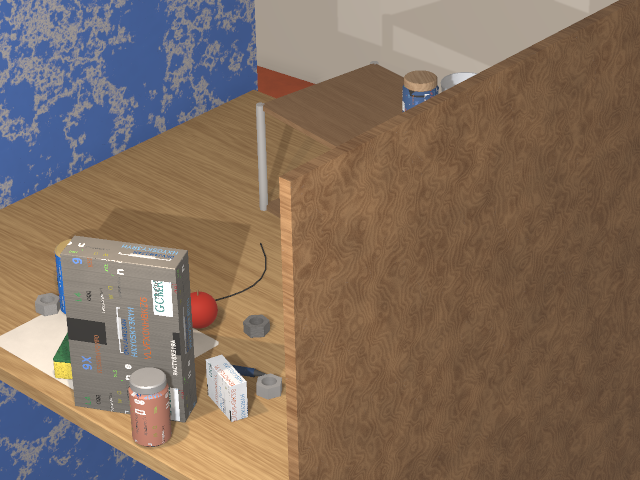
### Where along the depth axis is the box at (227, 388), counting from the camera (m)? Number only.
3.01

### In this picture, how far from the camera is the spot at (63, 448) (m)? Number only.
3.99

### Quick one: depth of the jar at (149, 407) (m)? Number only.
2.94

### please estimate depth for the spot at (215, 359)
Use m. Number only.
3.06

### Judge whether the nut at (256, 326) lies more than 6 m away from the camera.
No

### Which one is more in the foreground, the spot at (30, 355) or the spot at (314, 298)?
spot at (314, 298)

